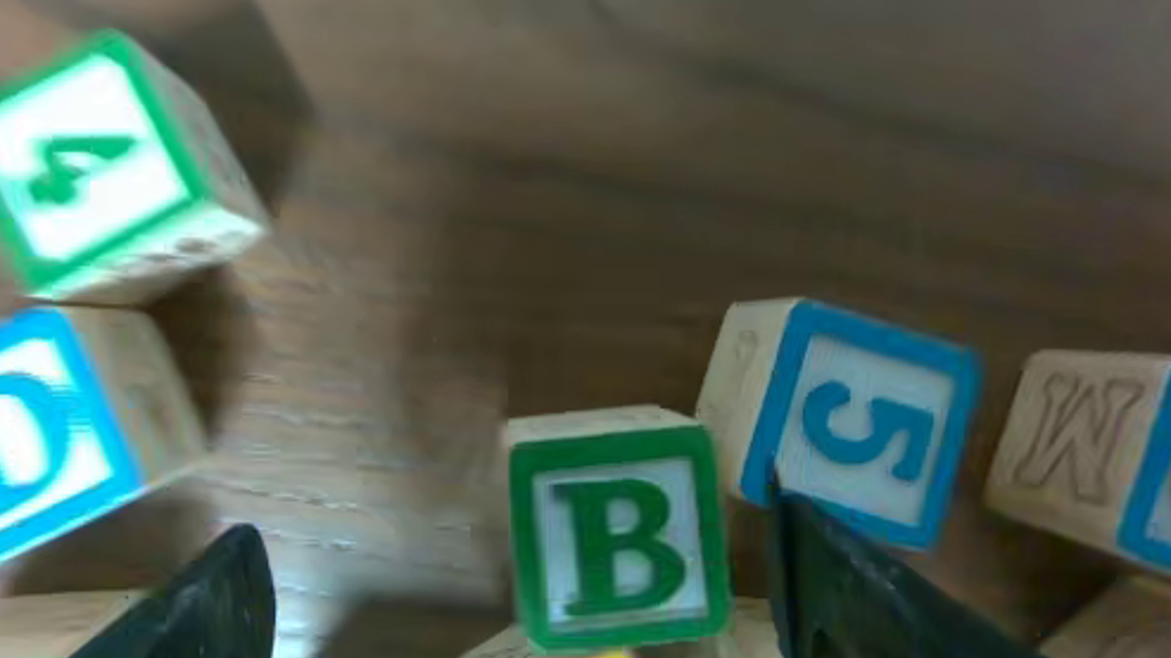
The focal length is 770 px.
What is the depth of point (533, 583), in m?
0.109
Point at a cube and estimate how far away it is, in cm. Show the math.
Pixel: (98, 165)
Endpoints: (45, 68), (163, 285)
Size in pixels = √((163 - 45)² + (285 - 68)²) = 247 px
Real size ≈ 3.7 cm
Depth = focal length · real size / size in pixels = 770 · 3.7 / 247 = 11.5 cm
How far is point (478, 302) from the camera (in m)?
0.142
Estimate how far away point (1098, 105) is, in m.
0.148
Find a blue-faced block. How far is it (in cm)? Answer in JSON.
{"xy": [1134, 445], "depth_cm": 11.3}
